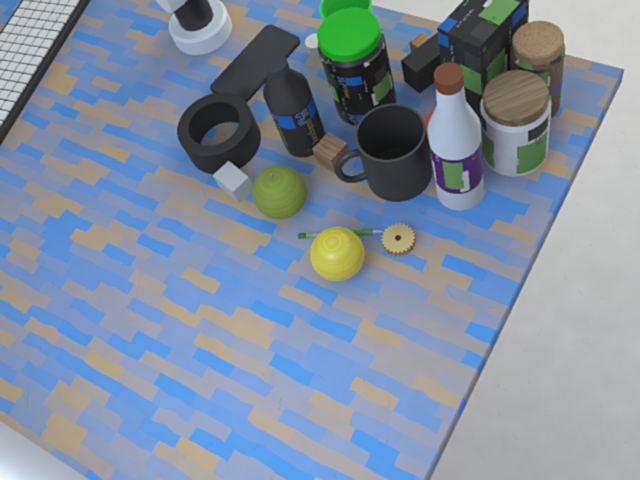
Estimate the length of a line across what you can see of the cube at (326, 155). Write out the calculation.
Actual span ≈ 4.4 cm
Opposite edges: (321, 165), (337, 138)
Span in the image = √((337 - 321)² + (165 - 138)²) = 31 px
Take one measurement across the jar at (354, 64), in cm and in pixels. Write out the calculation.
Actual span ≈ 8.4 cm
Opposite edges: (325, 74), (387, 55)
Span in the image = √((387 - 325)² + (74 - 55)²) = 65 px
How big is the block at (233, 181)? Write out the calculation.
Actual span ≈ 5.2 cm
Opposite edges: (220, 168), (247, 195)
Span in the image = √((247 - 220)² + (195 - 168)²) = 38 px
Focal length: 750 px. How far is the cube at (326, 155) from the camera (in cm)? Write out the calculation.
Distance = focal length · actual span / span in the image = 750 · 4.4 / 31 = 106.5 cm
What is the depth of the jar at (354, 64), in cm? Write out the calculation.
Distance = focal length · actual span / span in the image = 750 · 8.4 / 65 = 96.9 cm
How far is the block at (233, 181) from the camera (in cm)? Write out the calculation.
Distance = focal length · actual span / span in the image = 750 · 5.2 / 38 = 102.6 cm
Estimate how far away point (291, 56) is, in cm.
115.7
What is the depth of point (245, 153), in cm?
106.1
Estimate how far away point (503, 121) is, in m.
0.879
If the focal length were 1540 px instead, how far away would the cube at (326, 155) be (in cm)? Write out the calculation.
Distance = focal length · actual span / span in the image = 1540 · 4.4 / 31 = 218.6 cm
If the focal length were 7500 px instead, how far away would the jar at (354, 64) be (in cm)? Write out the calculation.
Distance = focal length · actual span / span in the image = 7500 · 8.4 / 65 = 969.2 cm
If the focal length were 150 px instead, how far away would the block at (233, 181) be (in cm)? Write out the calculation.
Distance = focal length · actual span / span in the image = 150 · 5.2 / 38 = 20.5 cm
